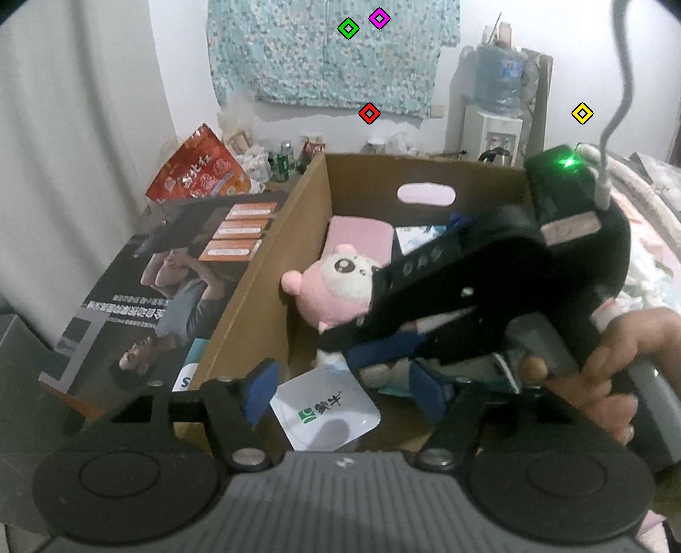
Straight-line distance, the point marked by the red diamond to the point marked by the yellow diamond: 5ft.
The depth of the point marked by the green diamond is 4ft.
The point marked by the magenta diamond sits 4ft from the camera.
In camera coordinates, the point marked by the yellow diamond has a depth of 5ft.
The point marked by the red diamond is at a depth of 5ft.
